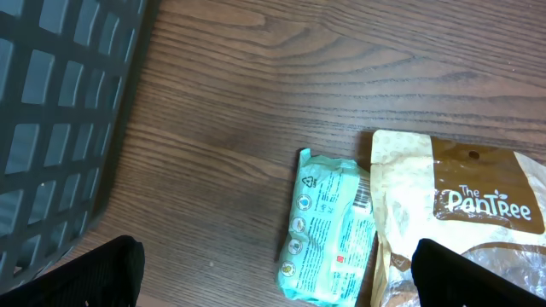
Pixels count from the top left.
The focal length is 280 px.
(1) If I poke the barcode on its left side, will it slide toward the centre of the photo?
Solution: No.
(2) If this image is rotated 90 degrees counterclockwise, would the barcode end up above or below the gripper?
Solution: Above.
